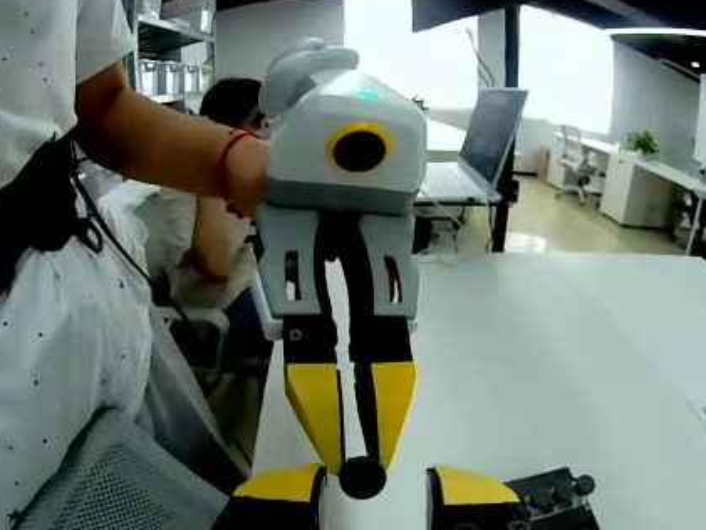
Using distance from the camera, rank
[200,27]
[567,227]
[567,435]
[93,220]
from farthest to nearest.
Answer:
1. [567,227]
2. [200,27]
3. [567,435]
4. [93,220]

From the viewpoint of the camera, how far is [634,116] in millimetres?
3649

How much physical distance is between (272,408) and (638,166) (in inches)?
152.31

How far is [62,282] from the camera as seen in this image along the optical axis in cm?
17.7

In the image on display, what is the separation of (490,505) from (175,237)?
91.0 centimetres

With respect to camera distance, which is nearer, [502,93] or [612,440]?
[612,440]

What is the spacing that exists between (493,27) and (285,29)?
99.72 inches

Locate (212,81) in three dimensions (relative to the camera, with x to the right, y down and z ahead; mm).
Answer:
(-1196, -1583, 2579)

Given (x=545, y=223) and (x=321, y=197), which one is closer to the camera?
(x=321, y=197)

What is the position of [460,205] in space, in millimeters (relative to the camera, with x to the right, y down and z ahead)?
(219, -125, 703)

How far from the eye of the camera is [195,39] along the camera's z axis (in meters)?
2.234

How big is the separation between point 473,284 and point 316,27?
13.810 ft

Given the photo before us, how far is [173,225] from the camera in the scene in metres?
0.821

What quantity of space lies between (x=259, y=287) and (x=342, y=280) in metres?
0.462

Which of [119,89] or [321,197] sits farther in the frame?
[119,89]

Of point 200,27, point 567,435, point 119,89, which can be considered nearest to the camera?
point 119,89

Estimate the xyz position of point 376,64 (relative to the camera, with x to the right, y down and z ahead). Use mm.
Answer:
(260, -2426, 3804)

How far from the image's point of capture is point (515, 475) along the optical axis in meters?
0.277

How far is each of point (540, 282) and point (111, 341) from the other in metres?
0.653

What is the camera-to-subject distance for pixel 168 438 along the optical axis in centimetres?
28.9

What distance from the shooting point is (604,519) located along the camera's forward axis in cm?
20.9

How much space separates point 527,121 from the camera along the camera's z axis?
398.8 centimetres

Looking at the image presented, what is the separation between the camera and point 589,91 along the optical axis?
364.1cm
